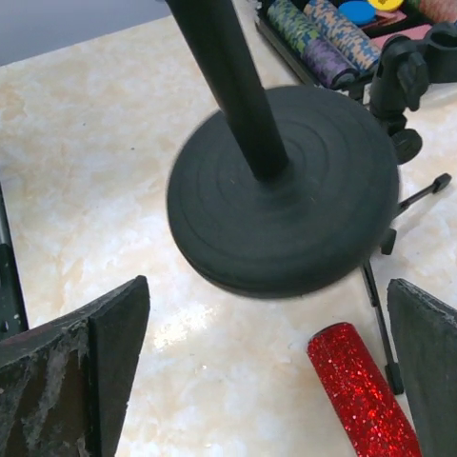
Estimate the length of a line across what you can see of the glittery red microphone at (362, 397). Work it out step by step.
Actual size ≈ 3.8 cm
Edges: (335, 411), (387, 385)
Apparent size = √((387 - 335)² + (411 - 385)²) = 58 px
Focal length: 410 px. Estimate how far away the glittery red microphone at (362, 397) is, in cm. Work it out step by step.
Depth = focal length × actual size / apparent size = 410 × 3.8 / 58 = 26.9 cm
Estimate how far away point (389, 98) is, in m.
0.218
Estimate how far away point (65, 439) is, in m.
0.089
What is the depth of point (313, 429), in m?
0.282
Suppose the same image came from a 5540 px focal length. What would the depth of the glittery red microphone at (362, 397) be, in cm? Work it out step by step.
Depth = focal length × actual size / apparent size = 5540 × 3.8 / 58 = 363.0 cm
